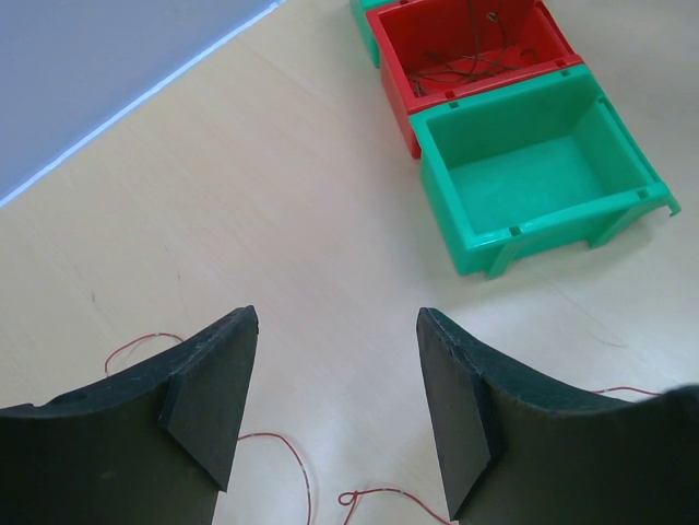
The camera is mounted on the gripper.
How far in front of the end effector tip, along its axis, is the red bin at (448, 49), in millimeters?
346 millimeters
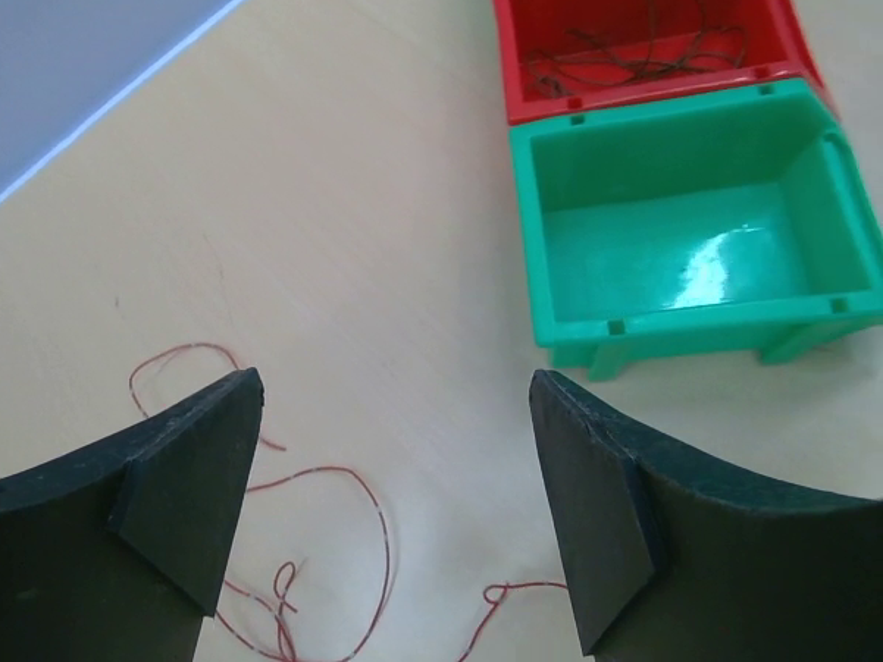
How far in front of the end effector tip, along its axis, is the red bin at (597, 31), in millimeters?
303 millimeters
